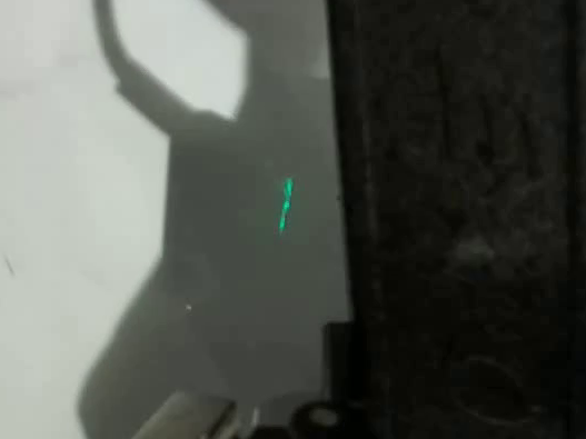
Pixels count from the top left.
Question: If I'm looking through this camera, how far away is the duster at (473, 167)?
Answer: 14.9 cm

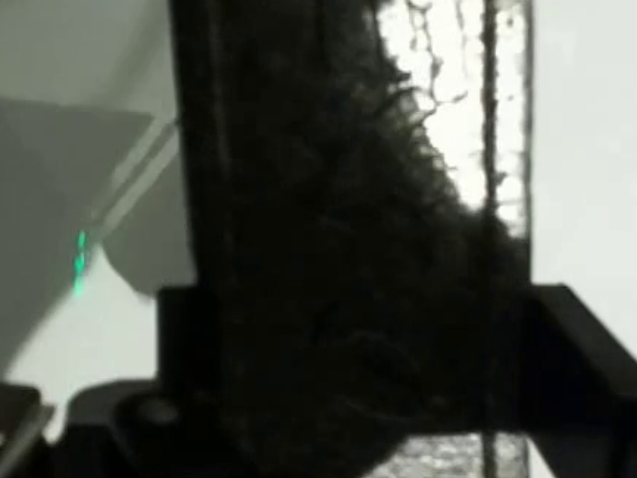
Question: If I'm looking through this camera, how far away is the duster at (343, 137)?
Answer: 15.1 cm

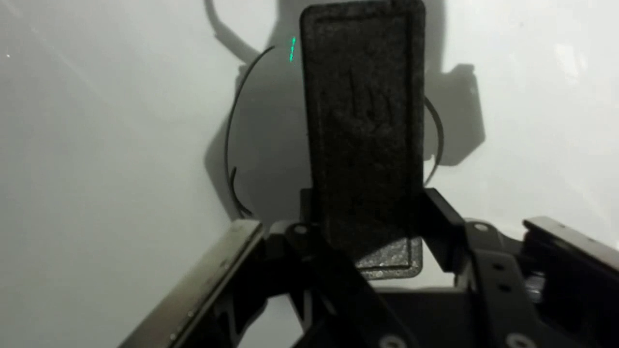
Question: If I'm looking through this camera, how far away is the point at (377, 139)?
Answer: 15.4 cm

